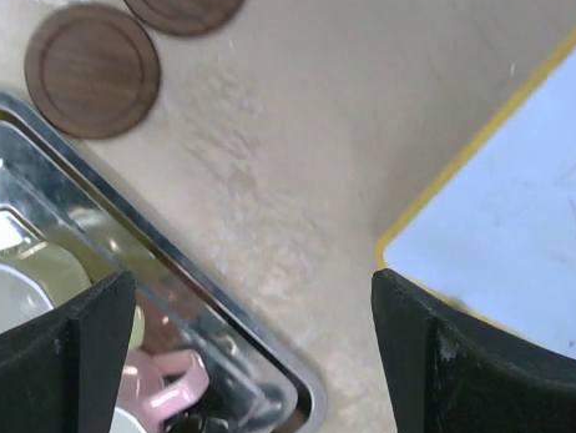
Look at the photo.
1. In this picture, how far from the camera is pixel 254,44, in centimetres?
Around 34.3 cm.
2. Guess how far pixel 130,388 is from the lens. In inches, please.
Around 10.9 in.
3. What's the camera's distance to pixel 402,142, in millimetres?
Around 368 mm.
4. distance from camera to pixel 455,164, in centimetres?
Around 29.5 cm.
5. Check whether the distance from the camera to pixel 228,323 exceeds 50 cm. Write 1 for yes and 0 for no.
0
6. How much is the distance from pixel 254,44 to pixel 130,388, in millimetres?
Around 240 mm.
